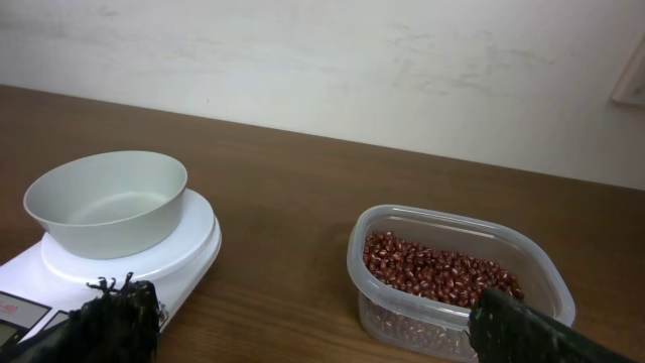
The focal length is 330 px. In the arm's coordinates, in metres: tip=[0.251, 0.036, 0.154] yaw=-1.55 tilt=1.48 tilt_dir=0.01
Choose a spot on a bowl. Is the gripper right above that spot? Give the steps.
Bowl: pixel (104, 202)
Spot straight below the gripper: below the picture
Error right in the picture: about -0.206 m
Error up in the picture: about 0.204 m
Picture right, in the arm's axes = (cos(yaw), sin(yaw)) = (cos(-1.55), sin(-1.55)) = (0.021, -1.000)
Picture up, in the arm's axes = (-sin(yaw), cos(yaw)) = (1.000, 0.021)
Move = error right * picture right + error up * picture up = -0.206 * (0.021, -1.000) + 0.204 * (1.000, 0.021) = (0.200, 0.210) m
Goal = tip + move = (0.251, 0.036) + (0.200, 0.210) = (0.451, 0.246) m
Distance to move = sqrt(0.200^2 + 0.210^2) = 0.290 m
Lined up (within 0.02 m)? 0.290 >= 0.02, so no
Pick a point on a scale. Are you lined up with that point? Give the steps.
Scale: pixel (45, 276)
Spot straight below the gripper: below the picture
Error right in the picture: about -0.212 m
Error up in the picture: about 0.124 m
Picture right, in the arm's axes = (cos(yaw), sin(yaw)) = (cos(-1.55), sin(-1.55)) = (0.021, -1.000)
Picture up, in the arm's axes = (-sin(yaw), cos(yaw)) = (1.000, 0.021)
Move = error right * picture right + error up * picture up = -0.212 * (0.021, -1.000) + 0.124 * (1.000, 0.021) = (0.120, 0.215) m
Goal = tip + move = (0.251, 0.036) + (0.120, 0.215) = (0.371, 0.251) m
Distance to move = sqrt(0.120^2 + 0.215^2) = 0.246 m
Lined up (within 0.02 m)? 0.246 >= 0.02, so no
